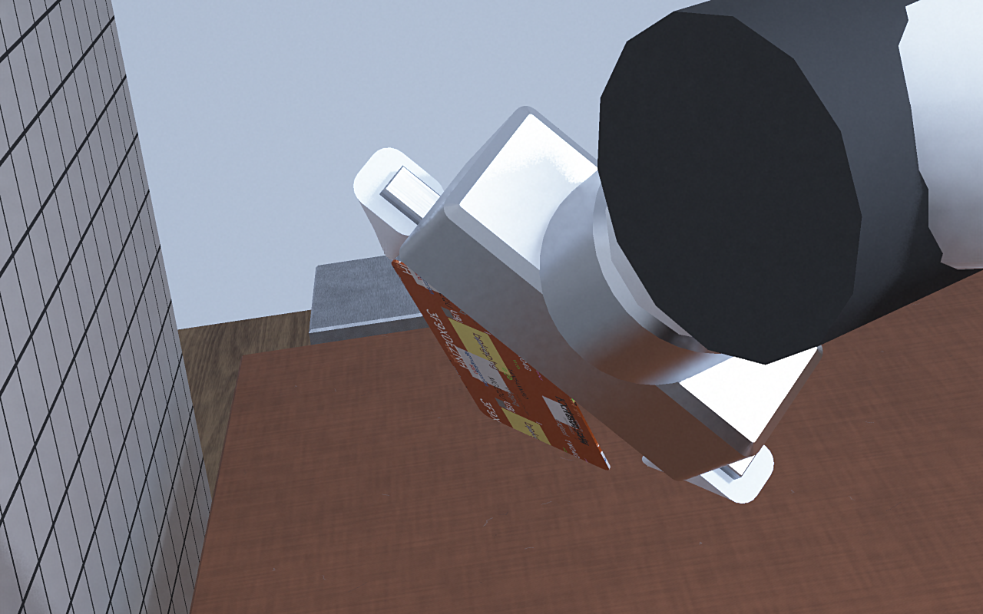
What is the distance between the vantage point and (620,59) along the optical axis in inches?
14.31

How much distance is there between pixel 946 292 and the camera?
1.41 meters

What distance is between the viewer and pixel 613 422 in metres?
0.52

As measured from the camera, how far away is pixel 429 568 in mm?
1097

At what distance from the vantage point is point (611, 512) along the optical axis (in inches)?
44.65

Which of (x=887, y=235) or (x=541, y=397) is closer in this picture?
(x=887, y=235)

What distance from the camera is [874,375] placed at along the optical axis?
4.194 feet

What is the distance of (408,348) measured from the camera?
145.9 cm

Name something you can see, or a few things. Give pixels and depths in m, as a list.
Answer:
- card (502,376): 0.601 m

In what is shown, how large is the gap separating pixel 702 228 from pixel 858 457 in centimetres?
82.7

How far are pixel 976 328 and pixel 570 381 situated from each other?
2.881ft

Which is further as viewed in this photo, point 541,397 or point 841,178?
point 541,397

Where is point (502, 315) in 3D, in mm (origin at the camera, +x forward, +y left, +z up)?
(505, -3, -2)

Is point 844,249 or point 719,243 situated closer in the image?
point 844,249

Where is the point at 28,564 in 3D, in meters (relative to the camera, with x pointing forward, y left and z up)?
(0.928, 0.222, -0.124)

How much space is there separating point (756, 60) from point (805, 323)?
0.05m

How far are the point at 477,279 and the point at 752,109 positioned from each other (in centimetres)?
16.5

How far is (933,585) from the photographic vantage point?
39.22 inches
